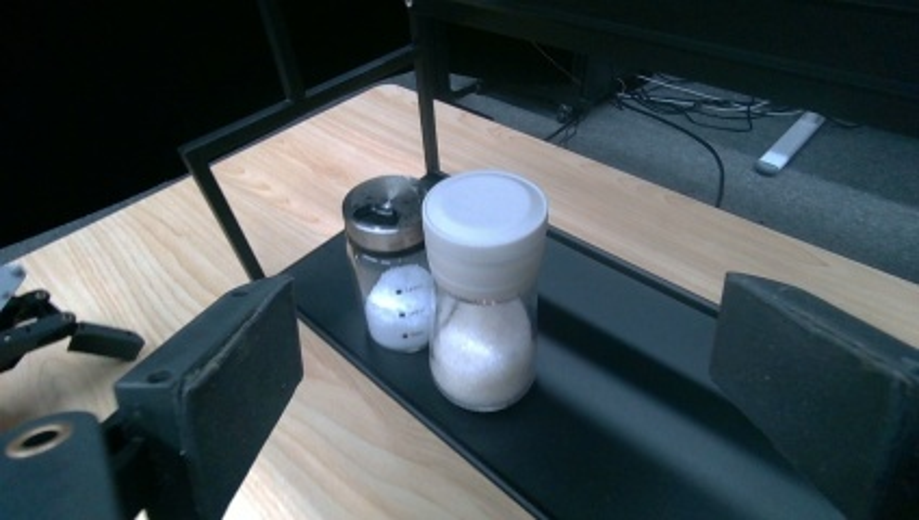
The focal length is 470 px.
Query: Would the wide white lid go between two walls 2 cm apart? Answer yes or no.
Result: no
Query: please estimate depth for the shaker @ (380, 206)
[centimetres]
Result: 26.5
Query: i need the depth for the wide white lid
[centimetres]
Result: 21.0
